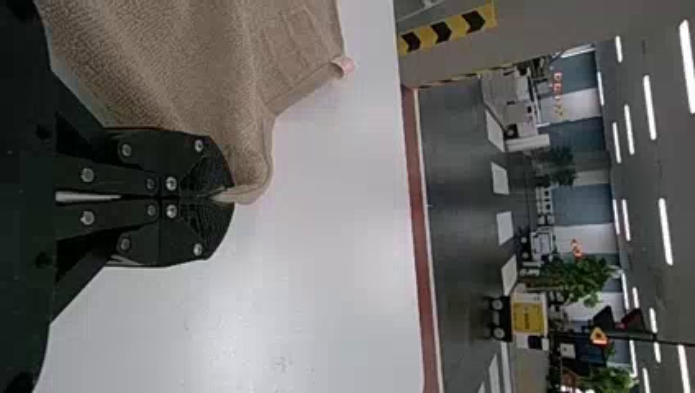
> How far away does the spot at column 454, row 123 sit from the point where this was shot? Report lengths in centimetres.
It's 435.5 cm away.
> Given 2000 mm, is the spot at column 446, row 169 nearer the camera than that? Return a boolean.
False
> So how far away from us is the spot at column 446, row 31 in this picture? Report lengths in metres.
2.098 m.
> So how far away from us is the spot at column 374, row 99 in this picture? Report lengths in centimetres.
51.6 cm, roughly.
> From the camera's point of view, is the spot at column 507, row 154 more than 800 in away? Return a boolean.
False
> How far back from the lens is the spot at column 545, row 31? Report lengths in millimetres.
Its depth is about 2138 mm.
